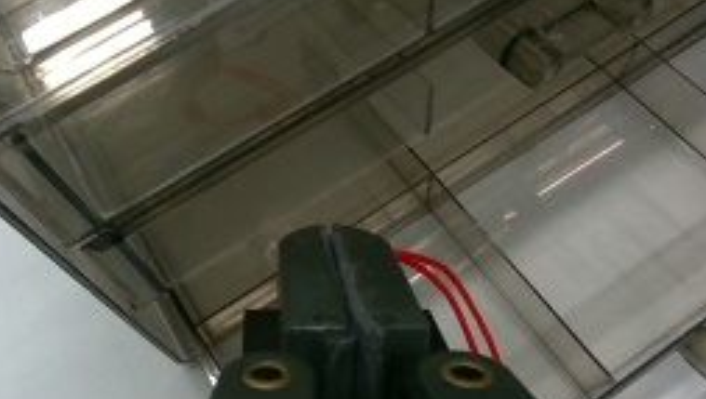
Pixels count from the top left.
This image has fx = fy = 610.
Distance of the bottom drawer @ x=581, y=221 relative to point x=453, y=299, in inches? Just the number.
1.8
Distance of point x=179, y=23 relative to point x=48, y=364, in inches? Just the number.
5.0
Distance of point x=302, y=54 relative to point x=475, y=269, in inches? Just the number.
3.7
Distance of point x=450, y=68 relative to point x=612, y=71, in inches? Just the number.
3.2
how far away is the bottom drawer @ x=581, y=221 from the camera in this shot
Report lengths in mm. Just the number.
181
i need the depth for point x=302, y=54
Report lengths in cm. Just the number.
10.2
